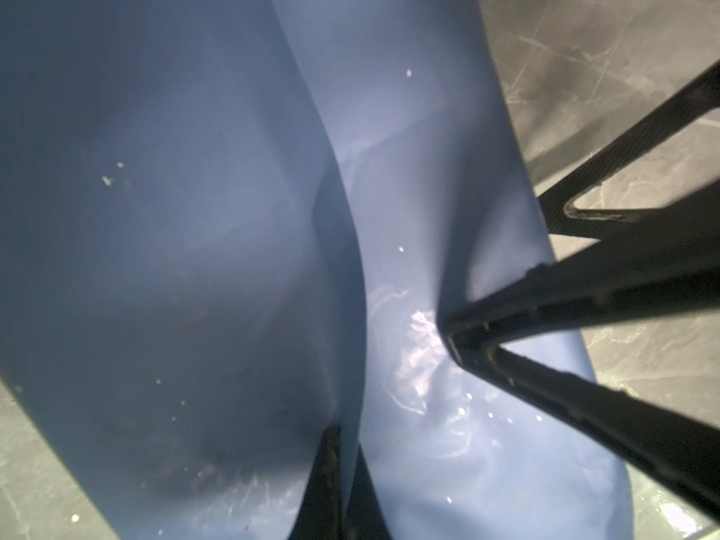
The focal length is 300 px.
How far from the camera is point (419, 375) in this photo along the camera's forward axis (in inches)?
3.77

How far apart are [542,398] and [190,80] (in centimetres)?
11.8

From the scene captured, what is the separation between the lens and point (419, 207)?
8.0cm

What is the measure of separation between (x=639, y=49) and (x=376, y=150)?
18.4cm

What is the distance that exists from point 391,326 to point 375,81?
0.201 feet

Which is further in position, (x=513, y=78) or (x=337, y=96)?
(x=513, y=78)

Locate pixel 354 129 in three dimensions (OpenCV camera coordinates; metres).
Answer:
(-0.002, -0.032, 0.073)

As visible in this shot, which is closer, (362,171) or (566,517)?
(362,171)

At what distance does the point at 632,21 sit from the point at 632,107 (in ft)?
0.12

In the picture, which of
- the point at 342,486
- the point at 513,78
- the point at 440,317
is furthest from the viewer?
the point at 513,78

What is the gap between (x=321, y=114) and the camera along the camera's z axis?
0.237 feet

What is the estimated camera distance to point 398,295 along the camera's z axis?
0.291 feet

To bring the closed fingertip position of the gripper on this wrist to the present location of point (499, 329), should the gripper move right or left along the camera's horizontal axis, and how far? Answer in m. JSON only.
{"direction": "right", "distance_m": 0.041}

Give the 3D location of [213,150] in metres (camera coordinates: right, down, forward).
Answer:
(-0.039, -0.030, 0.079)

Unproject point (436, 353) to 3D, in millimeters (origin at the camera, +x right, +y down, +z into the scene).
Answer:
(23, 24, 94)

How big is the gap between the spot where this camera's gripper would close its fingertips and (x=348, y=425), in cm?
0.9

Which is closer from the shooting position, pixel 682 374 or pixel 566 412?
pixel 566 412

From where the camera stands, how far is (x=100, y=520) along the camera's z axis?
166 mm

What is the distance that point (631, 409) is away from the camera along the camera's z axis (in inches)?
2.52

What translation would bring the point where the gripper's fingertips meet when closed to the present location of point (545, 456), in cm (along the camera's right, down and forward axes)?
(6.8, 0.6, 1.0)

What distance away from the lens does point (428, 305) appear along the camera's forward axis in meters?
0.09

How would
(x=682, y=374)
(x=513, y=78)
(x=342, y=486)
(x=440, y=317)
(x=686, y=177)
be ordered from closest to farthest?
1. (x=342, y=486)
2. (x=440, y=317)
3. (x=513, y=78)
4. (x=686, y=177)
5. (x=682, y=374)

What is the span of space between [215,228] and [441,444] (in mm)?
95

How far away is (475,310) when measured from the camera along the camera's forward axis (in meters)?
0.08

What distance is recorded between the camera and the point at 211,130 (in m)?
0.08

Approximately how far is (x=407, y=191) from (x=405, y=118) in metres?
0.02

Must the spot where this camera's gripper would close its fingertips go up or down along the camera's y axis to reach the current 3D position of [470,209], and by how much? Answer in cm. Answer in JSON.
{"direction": "up", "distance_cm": 6.7}
